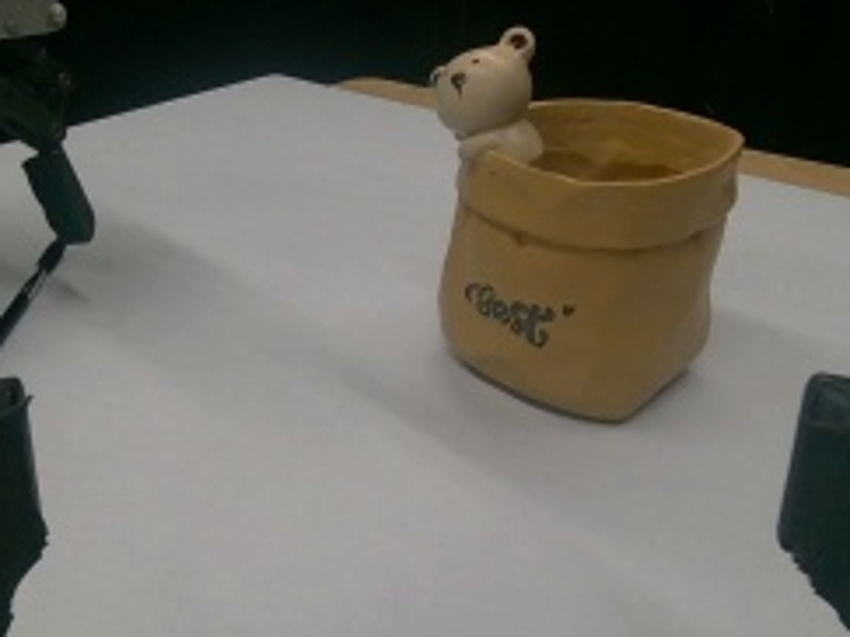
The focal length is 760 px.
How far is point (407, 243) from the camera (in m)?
0.356
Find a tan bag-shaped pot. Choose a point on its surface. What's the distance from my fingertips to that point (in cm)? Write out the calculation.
Where the fingertips would meet: at (398, 394), depth ≈ 11.2 cm
Tan bag-shaped pot: at (589, 229), depth ≈ 19.8 cm
Ahead = object depth − fingertip depth = 19.8 − 11.2 = 8.6 cm
Right of the fingertips ≈ 5.7 cm
Down from the fingertips ≈ -3.8 cm
Total distance = √(ahead² + right² + down²) = √(8.6² + 5.7² + (-3.8)²) = 11.0 cm
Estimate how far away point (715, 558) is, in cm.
18.6
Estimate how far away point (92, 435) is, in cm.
24.8
